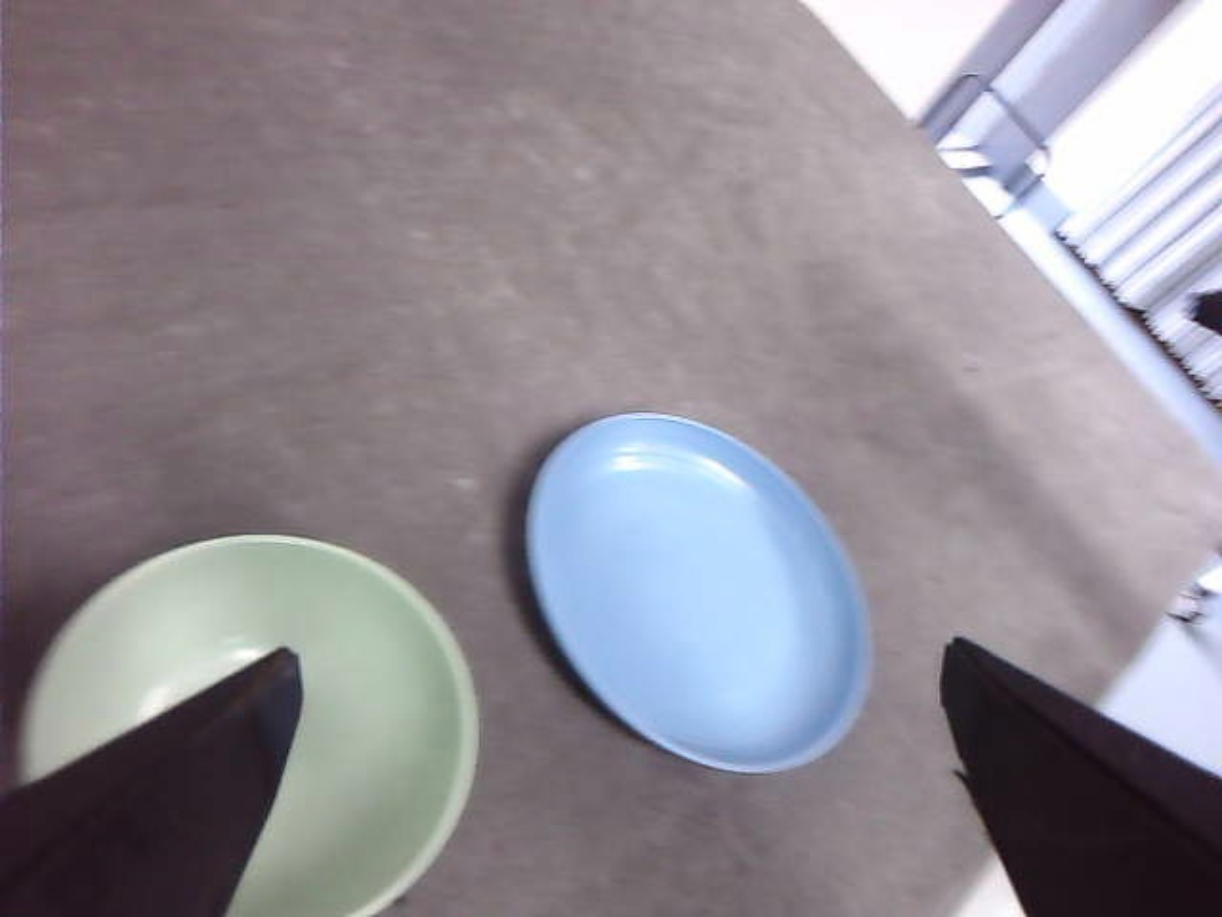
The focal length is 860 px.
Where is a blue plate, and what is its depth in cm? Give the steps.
Position in the image: (697, 591)
Edge pixels: (556, 450), (841, 735)
Apparent size = sqrt((841 - 556)^2 + (735 - 450)^2) = 403 px
Real size ≈ 20.3 cm
Distance from the camera = focal length * real size / apparent size = 860 * 20.3 / 403 = 43.3 cm
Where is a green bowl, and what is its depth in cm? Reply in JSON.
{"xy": [379, 768], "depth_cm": 33.3}
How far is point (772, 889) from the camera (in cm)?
39.6
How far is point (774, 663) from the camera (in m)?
0.467
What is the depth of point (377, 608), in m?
0.347
